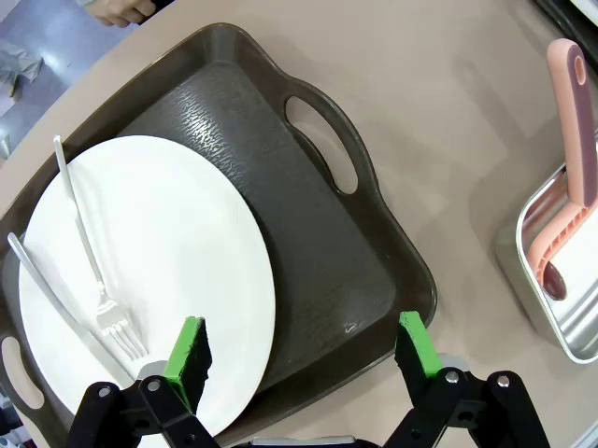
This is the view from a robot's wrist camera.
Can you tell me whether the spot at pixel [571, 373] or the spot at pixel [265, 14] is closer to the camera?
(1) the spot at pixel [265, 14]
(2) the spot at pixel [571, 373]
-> 2
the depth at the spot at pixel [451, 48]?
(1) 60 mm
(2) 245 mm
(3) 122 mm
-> 2
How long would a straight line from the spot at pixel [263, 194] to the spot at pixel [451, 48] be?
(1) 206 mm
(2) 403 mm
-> 1
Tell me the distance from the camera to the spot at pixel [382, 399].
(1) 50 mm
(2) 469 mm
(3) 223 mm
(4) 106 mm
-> 3
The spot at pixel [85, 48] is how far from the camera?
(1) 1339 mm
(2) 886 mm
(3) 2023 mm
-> 1
